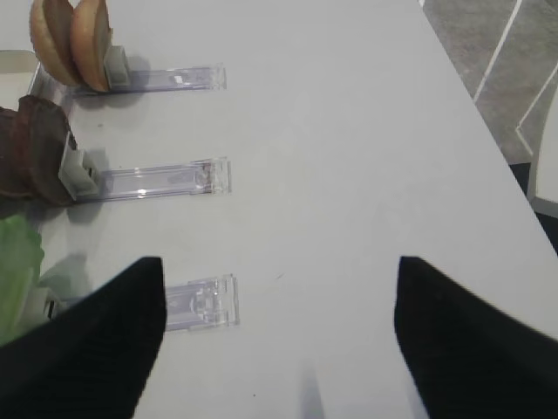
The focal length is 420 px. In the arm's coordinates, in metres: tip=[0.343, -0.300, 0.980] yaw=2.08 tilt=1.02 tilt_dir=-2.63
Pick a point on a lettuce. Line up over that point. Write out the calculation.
Lettuce: pixel (17, 271)
Spot straight below the gripper: (282, 417)
Gap right in the picture ≈ -0.171 m
Gap up in the picture ≈ 0.075 m
Picture right, in the arm's axes = (cos(yaw), sin(yaw)) = (cos(2.08), sin(2.08)) = (-0.487, 0.873)
Picture up, in the arm's axes = (-sin(yaw), cos(yaw)) = (-0.873, -0.487)
Move = gap right * picture right + gap up * picture up = -0.171 * (-0.487, 0.873) + 0.075 * (-0.873, -0.487) = (0.018, -0.186) m
New position = tip + move = (0.343, -0.300) + (0.018, -0.186) = (0.361, -0.486) m
Distance to move = sqrt(0.018^2 + (-0.186)^2) = 0.187 m
Lined up before the move (within 0.02 m)? 0.187 >= 0.02, so no
